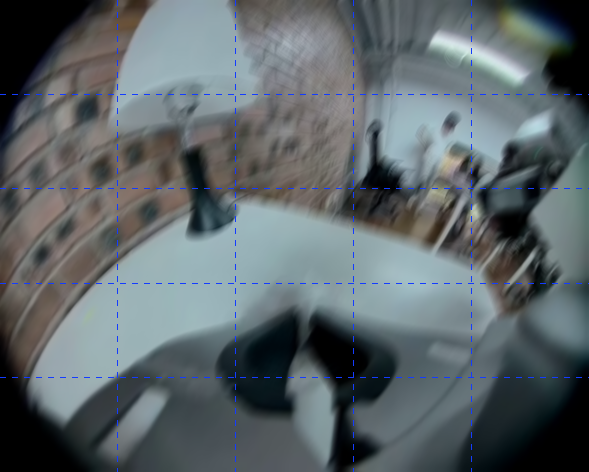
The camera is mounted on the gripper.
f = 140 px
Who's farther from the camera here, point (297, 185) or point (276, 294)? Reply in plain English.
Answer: Farther: point (297, 185)
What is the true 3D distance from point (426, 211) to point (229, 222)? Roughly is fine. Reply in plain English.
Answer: Best guess: 302 centimetres.
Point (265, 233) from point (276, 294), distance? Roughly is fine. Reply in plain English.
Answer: They're about 11 centimetres apart.
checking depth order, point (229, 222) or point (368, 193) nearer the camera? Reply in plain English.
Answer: Point (229, 222) is nearer.
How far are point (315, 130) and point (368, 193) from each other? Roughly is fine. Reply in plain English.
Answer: Just about 215 centimetres.
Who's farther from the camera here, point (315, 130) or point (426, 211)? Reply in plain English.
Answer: Point (426, 211) lies farther out.
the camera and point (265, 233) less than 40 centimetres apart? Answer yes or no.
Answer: Yes.
